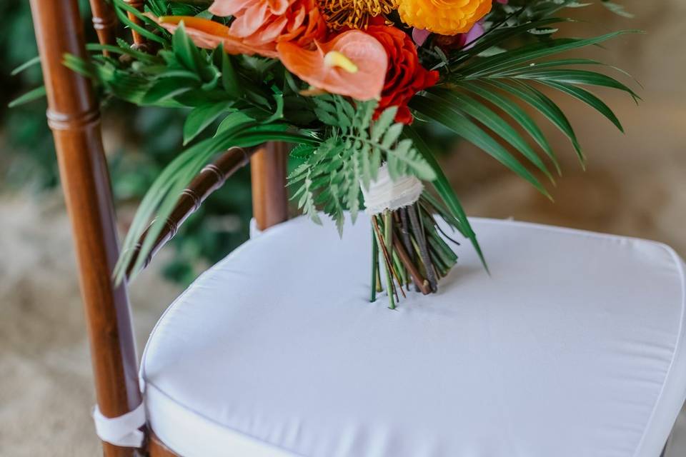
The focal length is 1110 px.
[INFO] sensor-to-orange anthurium flower near <341, 64> distance: 84.6 cm
[INFO] sensor-to-white ribbon wrap near <391, 192> distance: 98.1 cm
[INFO] sensor-to-surface at <480, 375> distance: 94.7 cm
[INFO] sensor-to-long green leaf near <534, 53> distance: 95.9 cm
[INFO] sensor-to-surface at <148, 375> distance: 96.4 cm
[INFO] sensor-to-surface at <221, 3> distance: 87.4 cm
